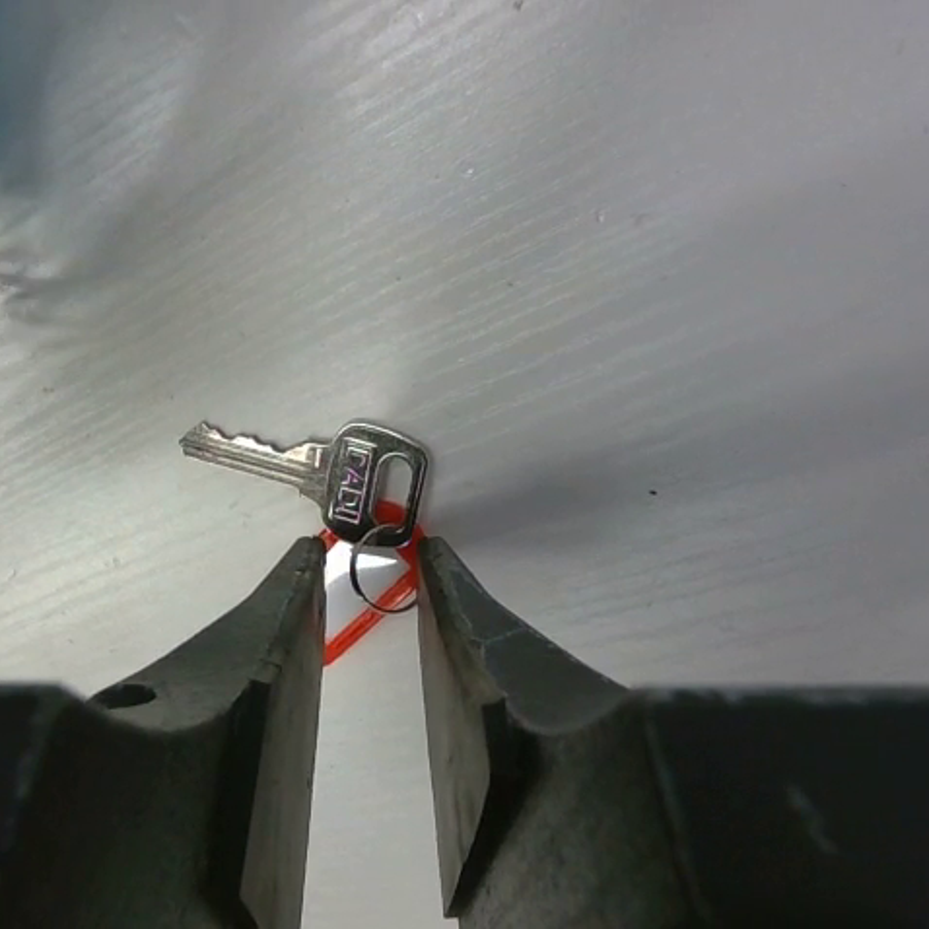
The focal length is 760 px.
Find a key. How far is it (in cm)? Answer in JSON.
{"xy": [335, 473], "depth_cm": 15.3}
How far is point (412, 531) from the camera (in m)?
0.153
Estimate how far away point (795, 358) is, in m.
0.123
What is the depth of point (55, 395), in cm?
16.5
